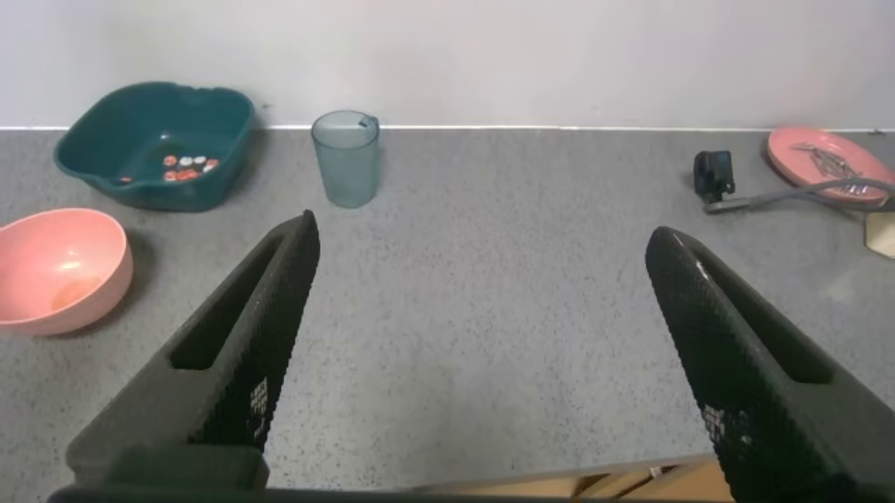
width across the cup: 3.0 inches.
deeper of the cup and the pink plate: The pink plate.
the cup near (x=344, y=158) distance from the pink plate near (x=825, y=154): 33.3 inches.
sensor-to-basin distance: 23.5 inches.
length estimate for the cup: 5.0 inches.
